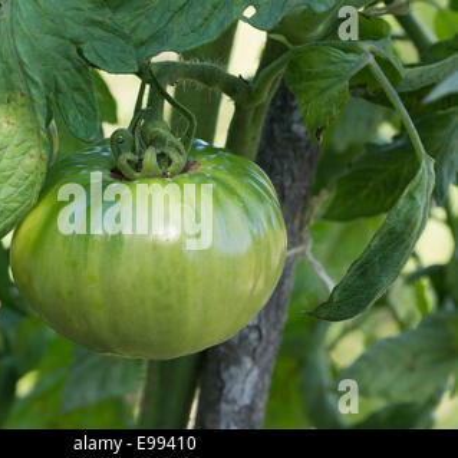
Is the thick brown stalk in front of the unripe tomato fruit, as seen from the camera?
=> No.
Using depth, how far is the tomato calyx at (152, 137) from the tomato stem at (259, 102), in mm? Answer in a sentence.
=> In the real scene, the tomato calyx at (152, 137) and the tomato stem at (259, 102) are separated by 55 mm, point to point.
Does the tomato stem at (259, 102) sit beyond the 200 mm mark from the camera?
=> Yes.
